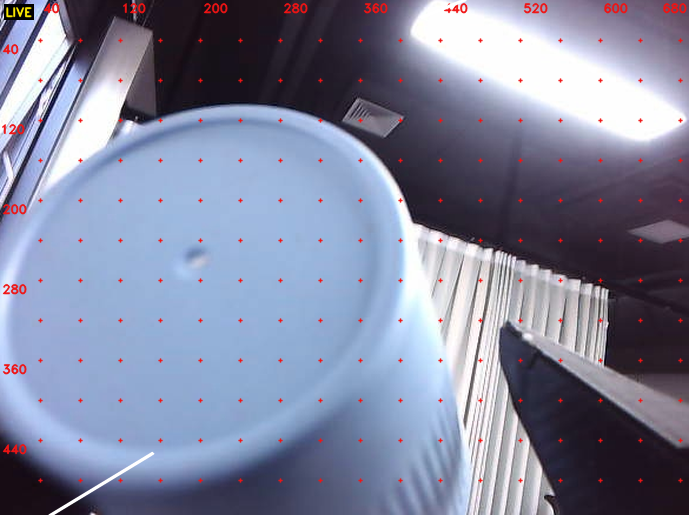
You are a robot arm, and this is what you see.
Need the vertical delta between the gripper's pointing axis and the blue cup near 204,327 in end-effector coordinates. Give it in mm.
up: 34 millimeters
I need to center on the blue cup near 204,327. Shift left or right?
left
